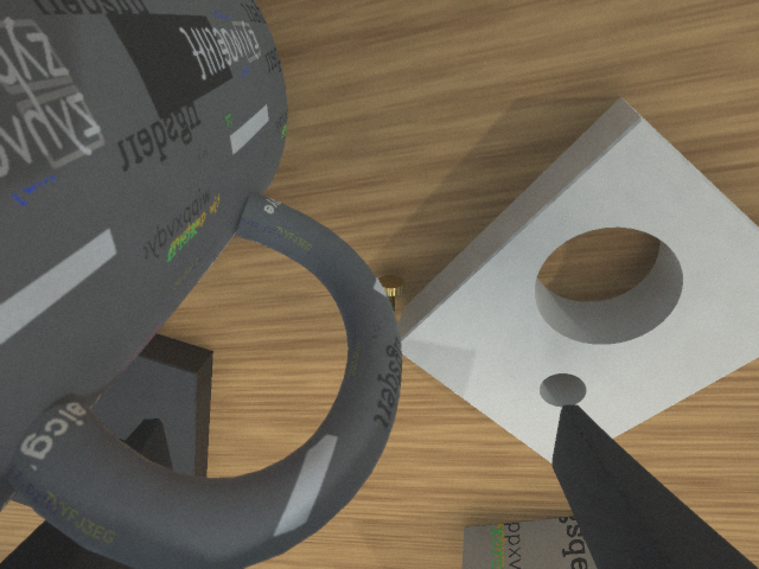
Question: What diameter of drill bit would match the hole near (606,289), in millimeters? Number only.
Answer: 30

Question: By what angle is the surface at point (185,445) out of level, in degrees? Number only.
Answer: 0

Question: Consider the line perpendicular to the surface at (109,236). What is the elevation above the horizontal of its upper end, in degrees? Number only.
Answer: 2

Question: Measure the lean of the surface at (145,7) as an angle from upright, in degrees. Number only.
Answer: 3

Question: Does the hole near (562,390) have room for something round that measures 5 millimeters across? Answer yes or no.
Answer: Yes

